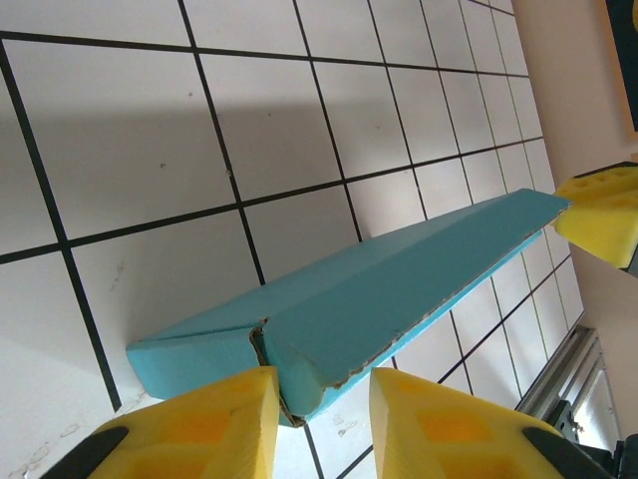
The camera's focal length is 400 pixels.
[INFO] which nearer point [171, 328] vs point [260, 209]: point [171, 328]
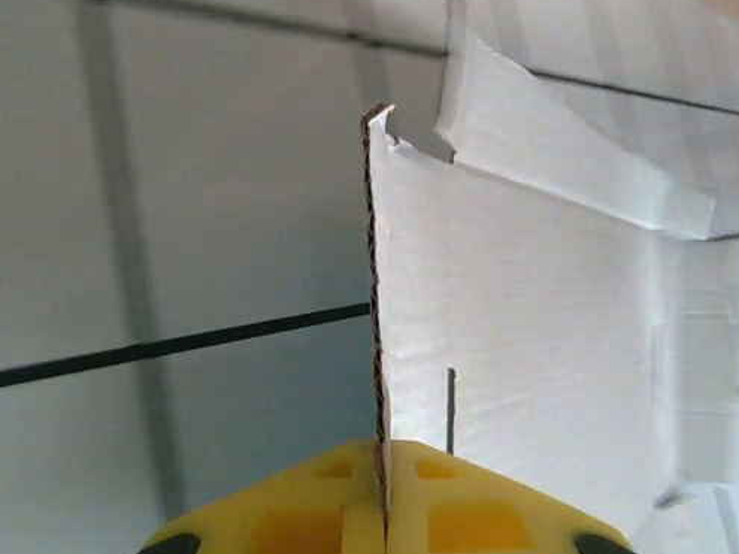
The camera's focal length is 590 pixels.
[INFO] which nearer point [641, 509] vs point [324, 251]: point [324, 251]
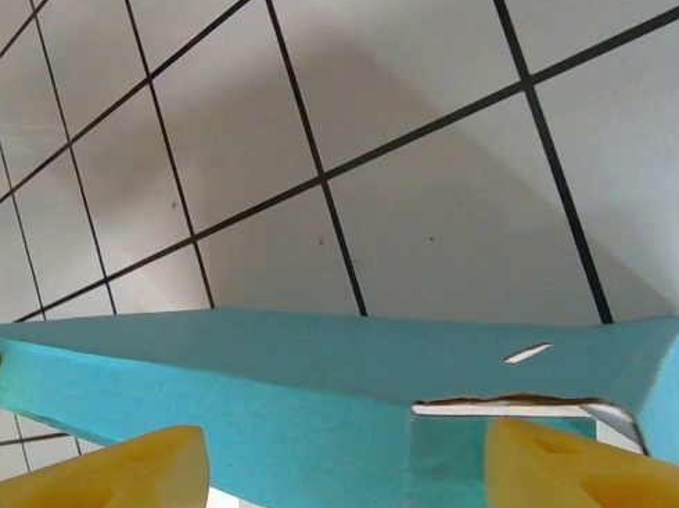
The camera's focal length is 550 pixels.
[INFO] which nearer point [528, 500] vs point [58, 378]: point [528, 500]
